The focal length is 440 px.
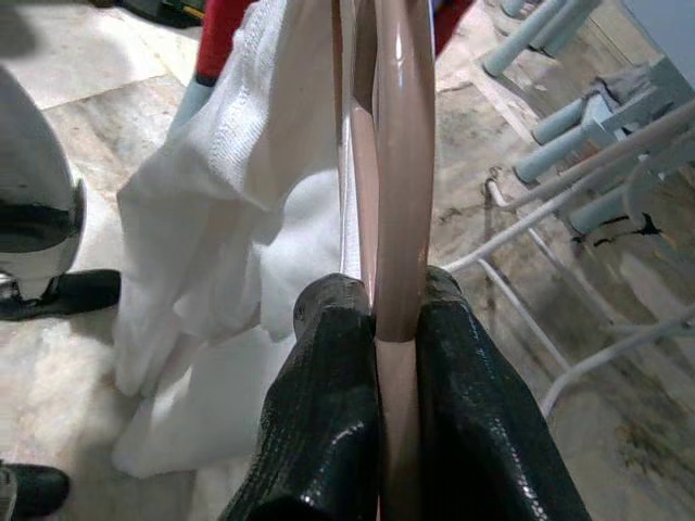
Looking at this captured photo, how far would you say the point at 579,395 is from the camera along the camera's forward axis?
1066 millimetres

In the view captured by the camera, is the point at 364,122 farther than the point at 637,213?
No

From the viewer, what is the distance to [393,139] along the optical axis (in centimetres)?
6.4

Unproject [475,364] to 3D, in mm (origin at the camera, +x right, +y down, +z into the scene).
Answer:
(18, 15, 62)

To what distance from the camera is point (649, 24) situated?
386 mm

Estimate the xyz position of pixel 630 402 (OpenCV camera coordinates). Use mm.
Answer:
(733, 378, 1132)

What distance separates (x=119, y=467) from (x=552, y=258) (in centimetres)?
96.1

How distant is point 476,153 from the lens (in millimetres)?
1261

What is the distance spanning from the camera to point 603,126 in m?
1.12

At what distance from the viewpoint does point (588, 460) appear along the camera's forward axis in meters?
0.99

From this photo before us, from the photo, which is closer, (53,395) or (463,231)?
(53,395)

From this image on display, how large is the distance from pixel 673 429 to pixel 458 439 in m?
1.46

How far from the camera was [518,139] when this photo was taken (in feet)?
4.51

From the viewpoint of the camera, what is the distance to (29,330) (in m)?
0.67

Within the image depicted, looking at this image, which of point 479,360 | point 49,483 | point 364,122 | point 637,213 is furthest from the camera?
point 637,213

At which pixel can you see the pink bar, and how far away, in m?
(403, 163), 0.064 m

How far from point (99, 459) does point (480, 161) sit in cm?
111.7
